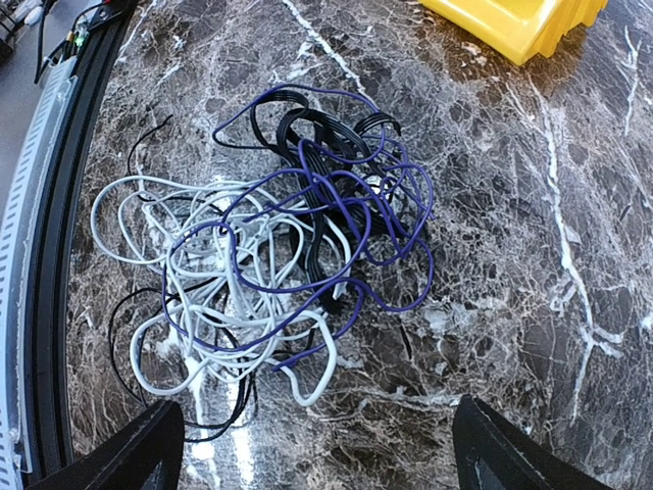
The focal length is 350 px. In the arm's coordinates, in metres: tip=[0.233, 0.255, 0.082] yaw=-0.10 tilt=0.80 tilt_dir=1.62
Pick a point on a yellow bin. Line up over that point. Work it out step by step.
Yellow bin: at (522, 30)
Spot straight below the gripper: (341, 400)
Gap right in the image: about 0.128 m
Gap up in the image: about 0.200 m
Image right, in the arm's axes = (cos(yaw), sin(yaw)) = (cos(-0.10), sin(-0.10)) = (0.995, -0.100)
Image up, in the arm's axes = (-sin(yaw), cos(yaw)) = (0.100, 0.995)
Move = gap right * image right + gap up * image up = 0.128 * (0.995, -0.100) + 0.200 * (0.100, 0.995) = (0.147, 0.186) m
Target = tip + move = (0.233, 0.255) + (0.147, 0.186) = (0.380, 0.441) m
Distance to move = sqrt(0.147^2 + 0.186^2) = 0.237 m
Lined up to begin with (within 0.02 m)? 0.237 >= 0.02, so no
